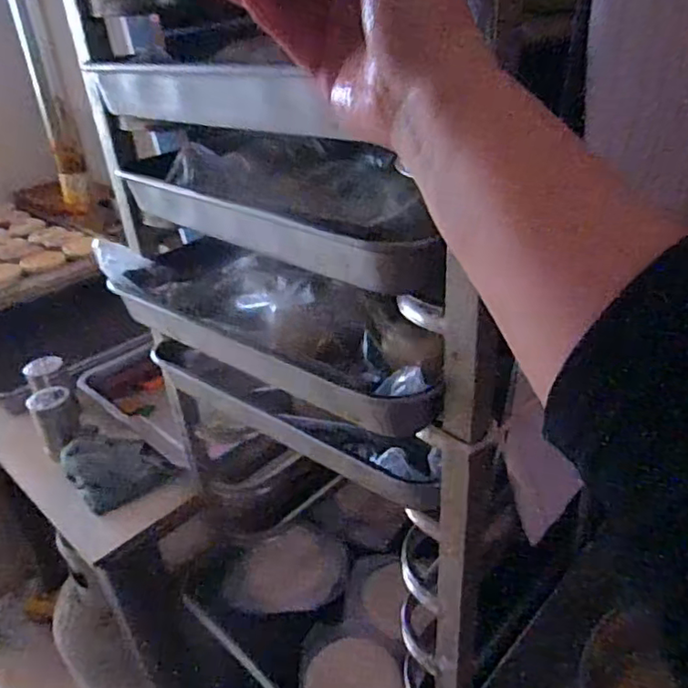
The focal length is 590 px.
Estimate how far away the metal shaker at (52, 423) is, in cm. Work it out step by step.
Opposite edges: (30, 395), (59, 460)
Real size ≈ 11.7 cm
Apparent size = sqrt((59 - 30)^2 + (460 - 395)^2) = 71 px
Distance = focal length * real size / apparent size = 590 * 11.7 / 71 = 97.2 cm
